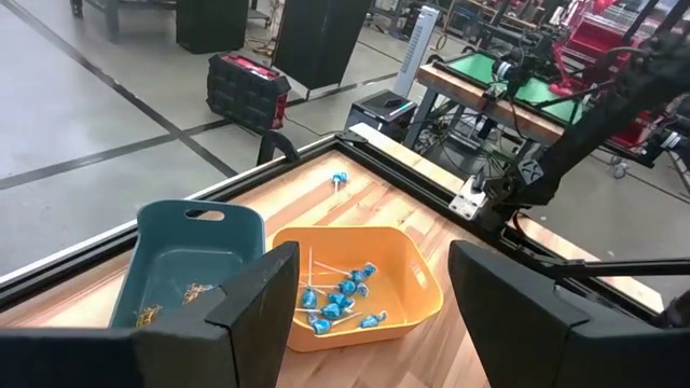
The orange bin at pixel 415,281 is the target. How far do I shift sideways and vertically to align? Answer in a sentence. The end effector points straight at the orange bin at pixel 415,281 after shifting 83 mm right and 217 mm down.
How far should the end effector advance along its axis to be level with the orange bin at pixel 415,281? Answer in a sentence. The approach depth from the fingertips to the orange bin at pixel 415,281 is about 314 mm.
